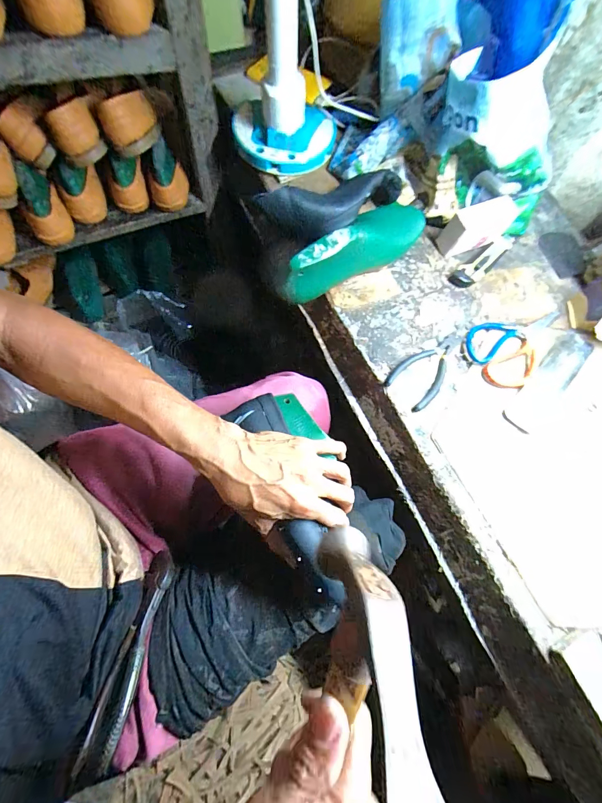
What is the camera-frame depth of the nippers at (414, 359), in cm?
49.3
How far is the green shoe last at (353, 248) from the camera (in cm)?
51.5
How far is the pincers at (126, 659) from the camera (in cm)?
36.7
